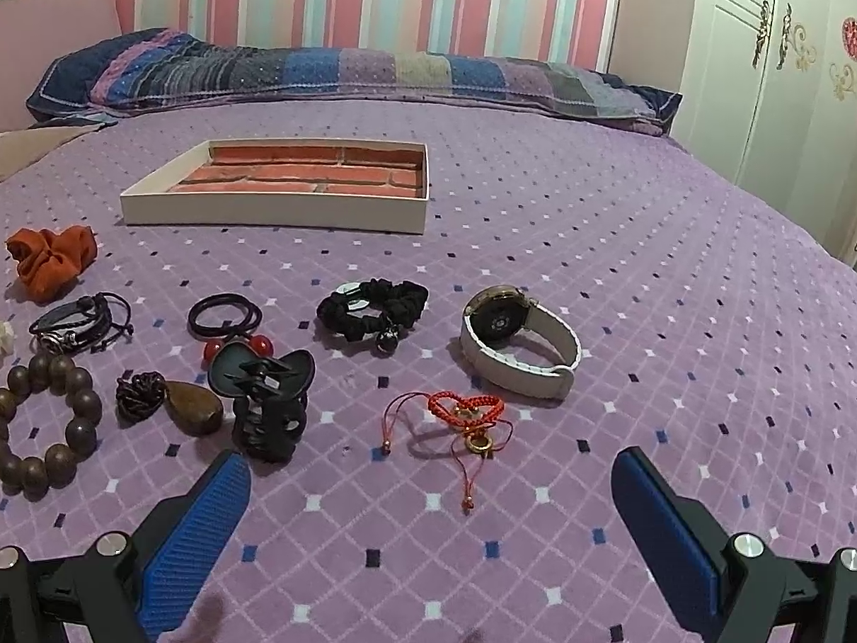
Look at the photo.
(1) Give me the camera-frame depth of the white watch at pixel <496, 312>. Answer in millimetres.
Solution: Roughly 271 mm
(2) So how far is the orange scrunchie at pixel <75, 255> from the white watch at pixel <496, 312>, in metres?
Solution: Roughly 0.345 m
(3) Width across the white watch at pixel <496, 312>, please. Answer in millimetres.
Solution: Roughly 77 mm
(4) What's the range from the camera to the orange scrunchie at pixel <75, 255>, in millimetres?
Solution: Roughly 278 mm
